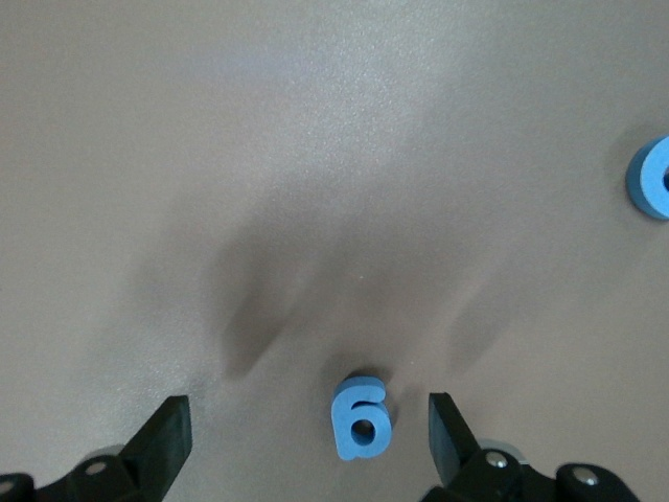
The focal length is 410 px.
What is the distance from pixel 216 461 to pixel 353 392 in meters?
0.07

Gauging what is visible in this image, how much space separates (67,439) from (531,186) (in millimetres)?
225

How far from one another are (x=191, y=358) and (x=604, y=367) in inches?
7.00

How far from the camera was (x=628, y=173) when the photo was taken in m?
0.16

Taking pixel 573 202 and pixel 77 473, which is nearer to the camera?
pixel 77 473

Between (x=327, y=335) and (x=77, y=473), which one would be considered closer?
(x=77, y=473)

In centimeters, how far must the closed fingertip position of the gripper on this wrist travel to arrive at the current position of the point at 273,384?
2.0

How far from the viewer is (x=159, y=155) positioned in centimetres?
15.8

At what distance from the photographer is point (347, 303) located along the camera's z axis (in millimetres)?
169

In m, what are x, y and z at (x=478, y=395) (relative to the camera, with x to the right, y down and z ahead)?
(0.061, 0.062, 0.175)

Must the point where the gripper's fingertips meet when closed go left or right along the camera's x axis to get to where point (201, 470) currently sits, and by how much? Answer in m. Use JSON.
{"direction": "left", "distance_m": 0.050}

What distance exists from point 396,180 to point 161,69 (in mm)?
100

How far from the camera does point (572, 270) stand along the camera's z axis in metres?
0.17

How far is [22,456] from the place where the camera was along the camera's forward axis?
0.578 ft

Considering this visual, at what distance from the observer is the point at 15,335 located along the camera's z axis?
0.551 feet

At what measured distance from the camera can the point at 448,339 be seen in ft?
0.56

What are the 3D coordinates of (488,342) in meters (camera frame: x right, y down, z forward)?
(0.065, 0.038, 0.172)

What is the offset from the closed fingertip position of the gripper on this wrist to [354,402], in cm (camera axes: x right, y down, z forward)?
(1.8, 0.2, 0.3)

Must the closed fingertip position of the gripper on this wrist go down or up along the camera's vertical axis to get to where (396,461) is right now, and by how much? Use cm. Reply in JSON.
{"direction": "down", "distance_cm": 3.4}

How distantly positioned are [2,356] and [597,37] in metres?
0.27

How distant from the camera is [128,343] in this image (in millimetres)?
170

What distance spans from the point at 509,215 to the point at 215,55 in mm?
131

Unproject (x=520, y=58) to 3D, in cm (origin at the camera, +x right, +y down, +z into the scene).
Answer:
(7.0, -7.5, 15.4)

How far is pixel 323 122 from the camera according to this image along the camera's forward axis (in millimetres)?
157
